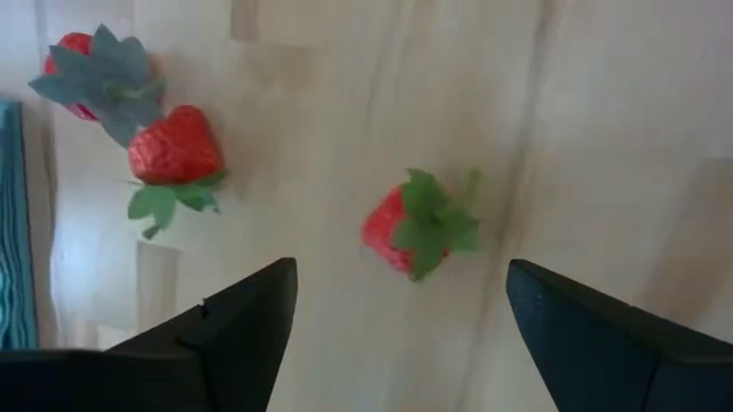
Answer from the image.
Question: After rotating the image 180 degrees, would the red strawberry at (174, 155) be shown higher than the green leaf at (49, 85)?
Answer: yes

Question: If the green leaf is nudged a bit to the left in the camera view, does the horizontal gap between it and the red strawberry at (174, 155) shrink?
Answer: no

Question: When swapping the green leaf and the red strawberry at (174, 155), which object travels toward the right of the frame: the green leaf or the red strawberry at (174, 155)?
Answer: the green leaf

